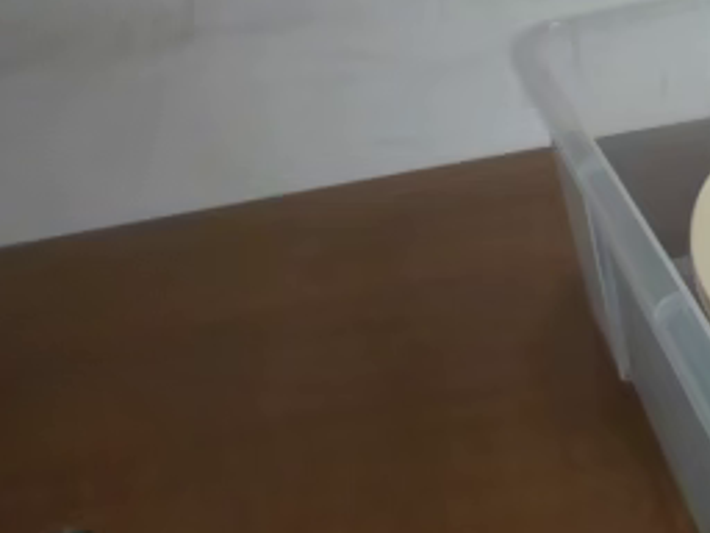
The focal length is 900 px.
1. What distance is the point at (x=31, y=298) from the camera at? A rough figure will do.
61 centimeters.
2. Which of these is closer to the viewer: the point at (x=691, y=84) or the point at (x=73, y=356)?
The point at (x=691, y=84).
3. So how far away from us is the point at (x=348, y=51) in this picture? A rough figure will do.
60 centimeters.
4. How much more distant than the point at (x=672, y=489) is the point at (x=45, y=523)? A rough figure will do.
9 centimeters.
